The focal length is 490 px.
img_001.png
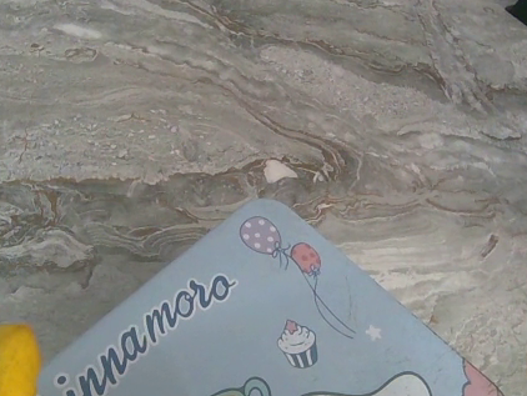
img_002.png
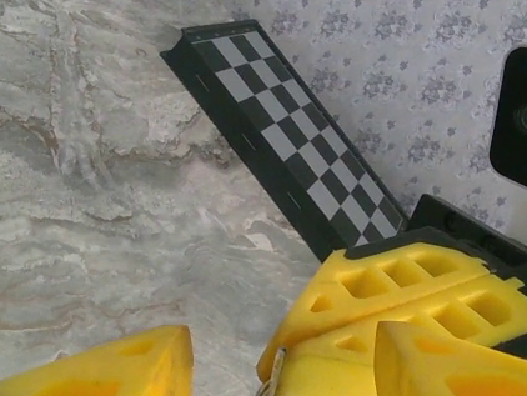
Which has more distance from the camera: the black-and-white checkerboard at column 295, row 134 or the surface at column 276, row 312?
The black-and-white checkerboard at column 295, row 134, it's more distant.
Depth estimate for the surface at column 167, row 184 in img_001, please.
That's 11.4 inches.
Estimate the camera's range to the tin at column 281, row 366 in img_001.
The camera is 6.5 inches from the tin at column 281, row 366 in img_001.
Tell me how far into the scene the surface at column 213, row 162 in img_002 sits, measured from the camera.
Somewhere near 19.7 inches.
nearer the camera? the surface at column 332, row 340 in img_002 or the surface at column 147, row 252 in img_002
The surface at column 332, row 340 in img_002 is closest.
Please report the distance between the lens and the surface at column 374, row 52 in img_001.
Depth: 16.6 inches.
